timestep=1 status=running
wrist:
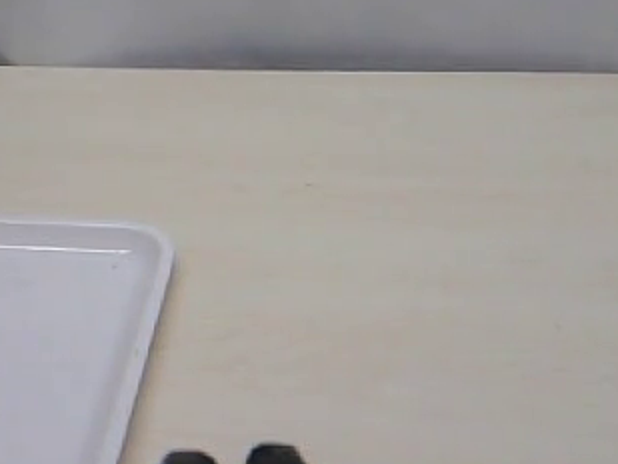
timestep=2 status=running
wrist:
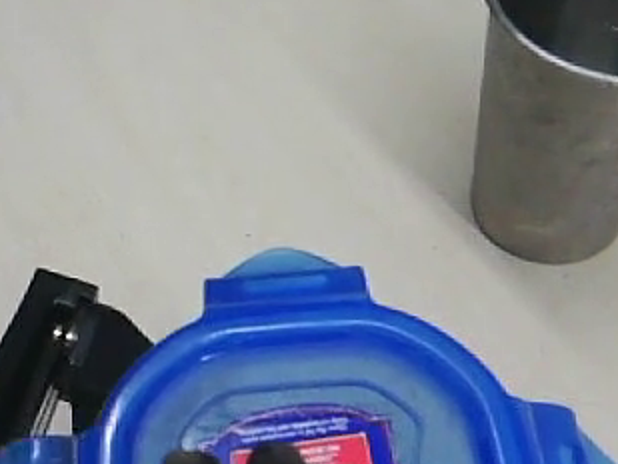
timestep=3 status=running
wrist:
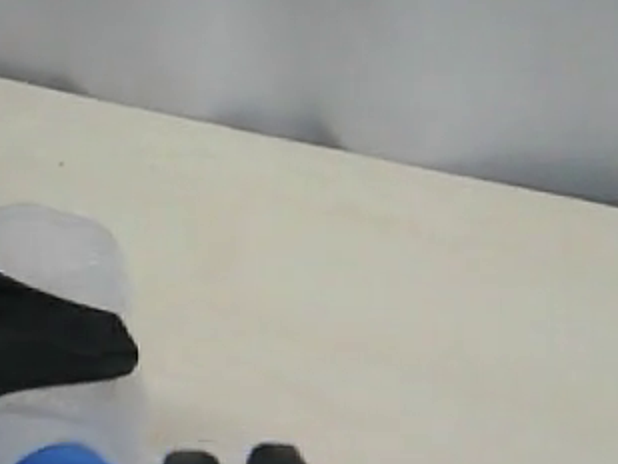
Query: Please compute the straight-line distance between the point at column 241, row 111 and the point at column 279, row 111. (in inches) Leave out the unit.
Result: 1.0
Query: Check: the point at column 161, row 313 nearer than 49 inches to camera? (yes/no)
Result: yes
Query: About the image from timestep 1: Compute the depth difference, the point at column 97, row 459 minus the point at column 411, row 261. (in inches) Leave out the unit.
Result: -5.5
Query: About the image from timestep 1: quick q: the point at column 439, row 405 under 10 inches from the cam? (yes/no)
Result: no
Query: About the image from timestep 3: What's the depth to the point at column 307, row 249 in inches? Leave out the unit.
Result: 21.2
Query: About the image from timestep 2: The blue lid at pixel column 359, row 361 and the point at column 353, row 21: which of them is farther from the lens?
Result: point at column 353, row 21
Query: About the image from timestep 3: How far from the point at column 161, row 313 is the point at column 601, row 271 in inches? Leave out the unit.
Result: 8.9
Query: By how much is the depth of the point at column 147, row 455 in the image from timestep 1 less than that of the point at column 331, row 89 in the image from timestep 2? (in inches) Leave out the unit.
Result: 3.7
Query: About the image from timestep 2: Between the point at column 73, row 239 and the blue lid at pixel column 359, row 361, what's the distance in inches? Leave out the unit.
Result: 10.3
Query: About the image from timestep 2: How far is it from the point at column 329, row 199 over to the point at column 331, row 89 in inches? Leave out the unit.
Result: 2.5
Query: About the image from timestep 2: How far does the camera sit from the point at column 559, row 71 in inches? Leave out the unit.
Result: 12.5
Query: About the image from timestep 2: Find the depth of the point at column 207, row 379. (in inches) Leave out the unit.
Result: 7.6
